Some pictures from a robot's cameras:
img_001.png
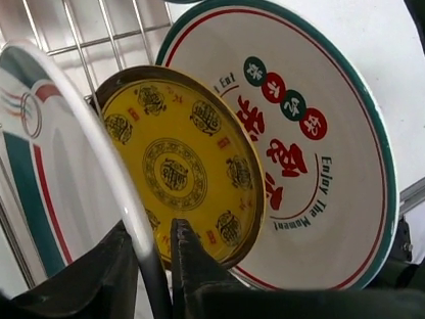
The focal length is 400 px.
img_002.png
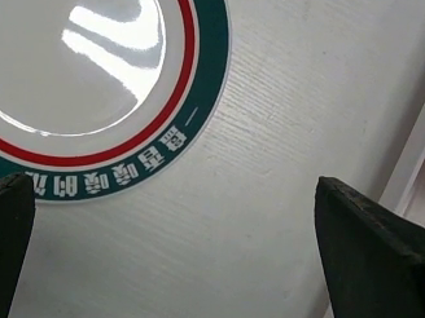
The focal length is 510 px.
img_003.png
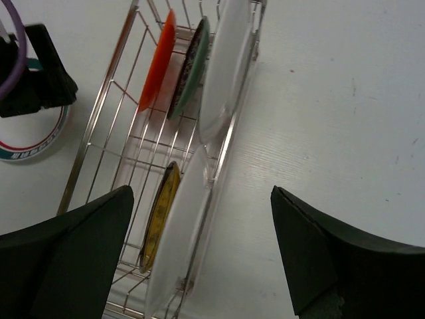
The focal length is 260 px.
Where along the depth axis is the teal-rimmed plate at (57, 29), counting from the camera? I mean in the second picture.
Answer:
Roughly 11.9 in from the viewpoint.
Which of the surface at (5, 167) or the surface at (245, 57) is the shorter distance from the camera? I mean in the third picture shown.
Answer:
The surface at (245, 57) is closer.
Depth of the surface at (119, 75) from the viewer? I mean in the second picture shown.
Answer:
The surface at (119, 75) sits about 12.3 in away.
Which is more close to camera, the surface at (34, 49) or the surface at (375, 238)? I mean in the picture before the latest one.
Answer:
That would be the surface at (375, 238).
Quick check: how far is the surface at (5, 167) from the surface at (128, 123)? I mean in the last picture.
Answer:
My estimate is 9.8 in.
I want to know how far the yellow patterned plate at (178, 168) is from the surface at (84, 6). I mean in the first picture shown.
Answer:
The distance is about 6.0 in.
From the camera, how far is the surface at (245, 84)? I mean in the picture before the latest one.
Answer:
Somewhere near 13.4 in.
